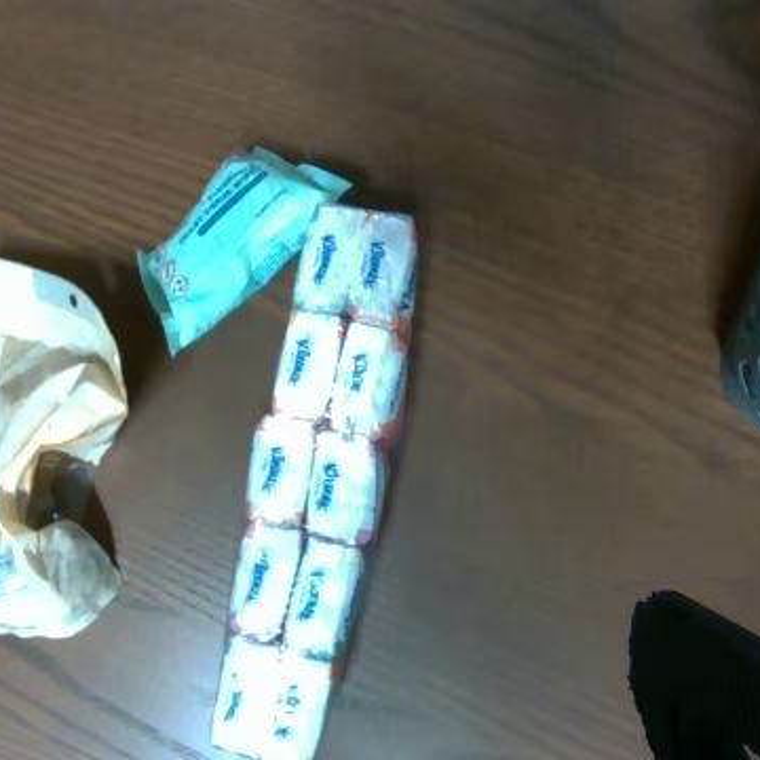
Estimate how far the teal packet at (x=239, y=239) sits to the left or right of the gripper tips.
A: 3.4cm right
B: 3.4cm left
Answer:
B
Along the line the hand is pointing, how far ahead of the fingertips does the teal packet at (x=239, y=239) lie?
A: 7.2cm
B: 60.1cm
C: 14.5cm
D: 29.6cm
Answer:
D
